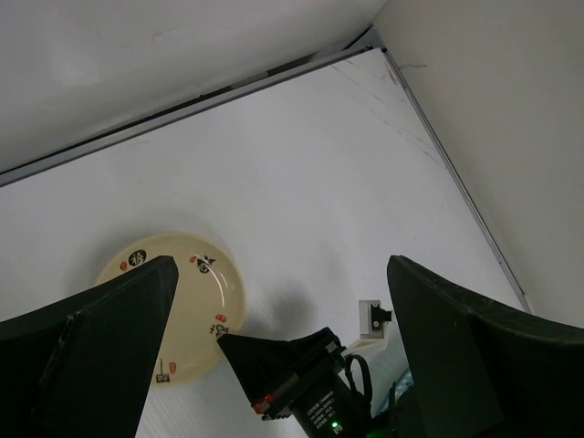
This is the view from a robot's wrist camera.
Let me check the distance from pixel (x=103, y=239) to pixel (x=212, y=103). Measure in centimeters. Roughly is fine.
Just about 21 cm.
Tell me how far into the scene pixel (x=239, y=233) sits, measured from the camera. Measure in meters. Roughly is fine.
I'd estimate 0.43 m.
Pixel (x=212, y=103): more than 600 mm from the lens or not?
No
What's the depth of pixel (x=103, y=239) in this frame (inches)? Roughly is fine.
I'd estimate 14 in.
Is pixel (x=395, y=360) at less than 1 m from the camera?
Yes
